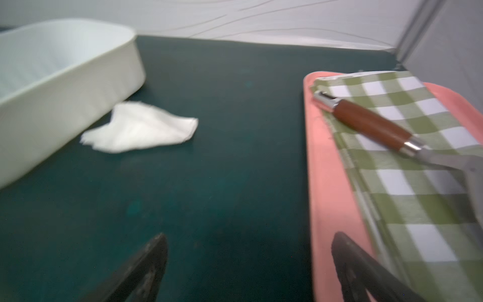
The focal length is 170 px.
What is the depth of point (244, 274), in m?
0.127
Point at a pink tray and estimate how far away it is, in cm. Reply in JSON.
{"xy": [334, 209], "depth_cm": 15.2}
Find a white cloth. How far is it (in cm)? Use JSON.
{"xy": [141, 126], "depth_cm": 19.0}
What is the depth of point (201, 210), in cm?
15.7
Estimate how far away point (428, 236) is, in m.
0.139
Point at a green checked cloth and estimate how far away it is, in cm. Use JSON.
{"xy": [413, 201], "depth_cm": 15.7}
